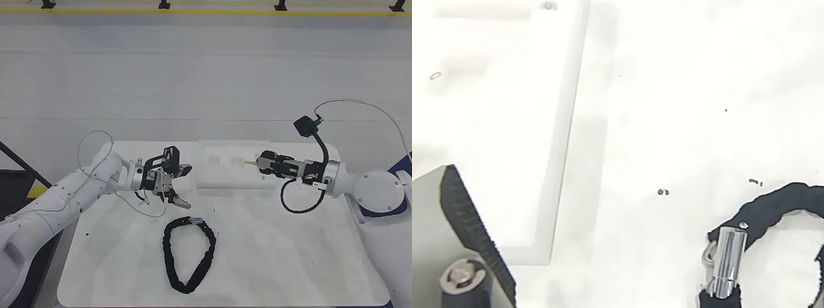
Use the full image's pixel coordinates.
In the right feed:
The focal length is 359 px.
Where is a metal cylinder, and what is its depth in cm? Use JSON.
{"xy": [726, 260], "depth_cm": 24.7}
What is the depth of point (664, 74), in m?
0.363
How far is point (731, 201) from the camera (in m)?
0.304
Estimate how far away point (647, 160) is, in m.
0.319
